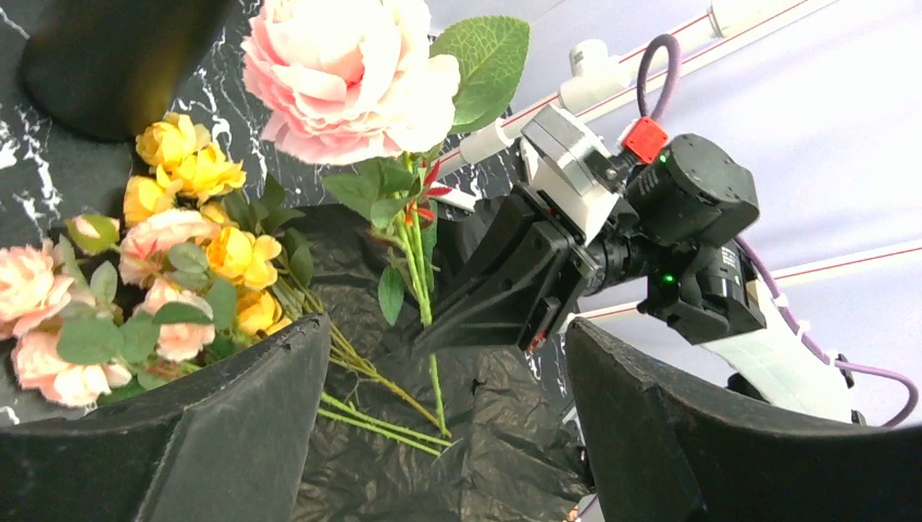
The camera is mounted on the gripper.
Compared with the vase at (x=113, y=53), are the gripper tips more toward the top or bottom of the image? Bottom
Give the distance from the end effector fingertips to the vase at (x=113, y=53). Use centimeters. Around 32.8 cm
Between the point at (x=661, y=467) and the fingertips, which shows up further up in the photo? The fingertips
